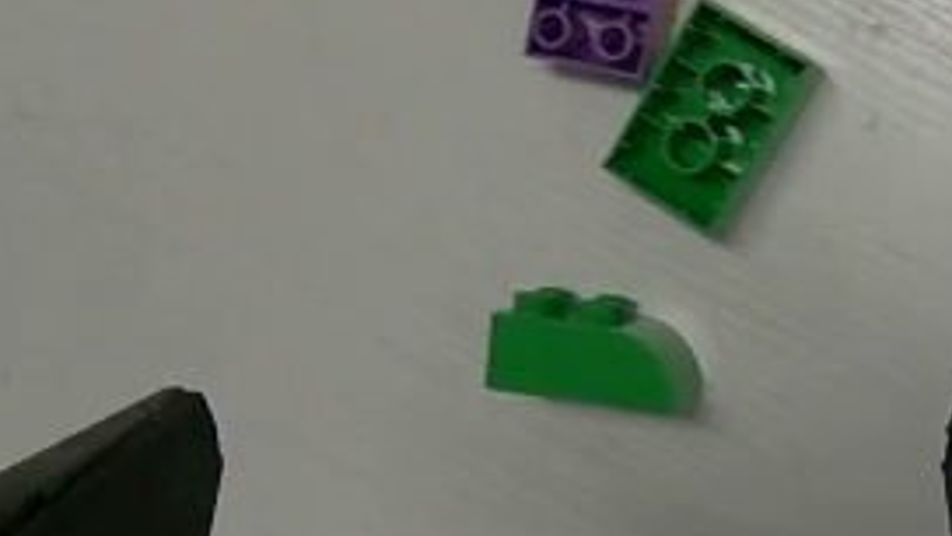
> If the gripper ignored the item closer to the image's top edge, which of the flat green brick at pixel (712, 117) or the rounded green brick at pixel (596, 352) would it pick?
The rounded green brick
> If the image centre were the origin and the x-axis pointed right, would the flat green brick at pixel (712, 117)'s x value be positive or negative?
Positive
